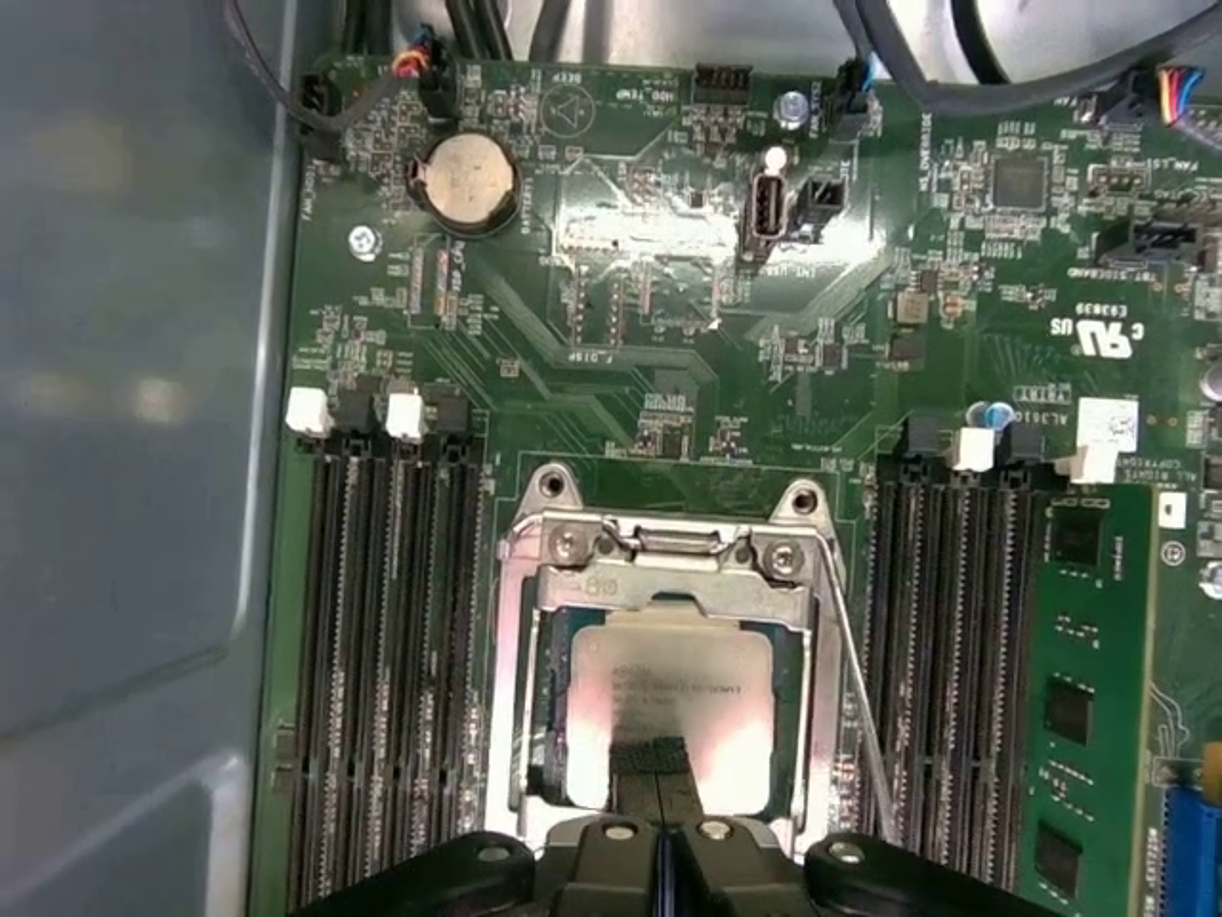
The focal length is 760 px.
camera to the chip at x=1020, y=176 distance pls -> Maybe 16.8 centimetres.
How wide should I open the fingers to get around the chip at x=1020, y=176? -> Somewhere near 1.1 centimetres.
